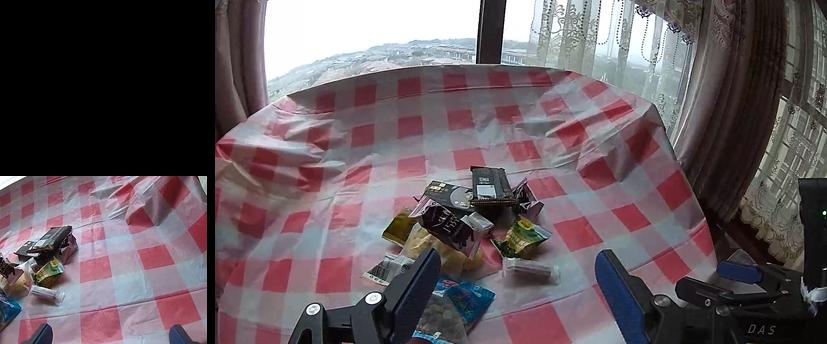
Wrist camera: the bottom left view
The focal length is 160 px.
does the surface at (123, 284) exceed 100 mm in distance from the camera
Yes.
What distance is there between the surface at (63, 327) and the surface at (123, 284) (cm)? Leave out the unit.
11.5
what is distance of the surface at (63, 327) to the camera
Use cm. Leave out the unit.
21.2
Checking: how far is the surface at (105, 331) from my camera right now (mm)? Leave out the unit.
196
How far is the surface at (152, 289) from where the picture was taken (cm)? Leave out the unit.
23.0
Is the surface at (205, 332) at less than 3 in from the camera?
No.
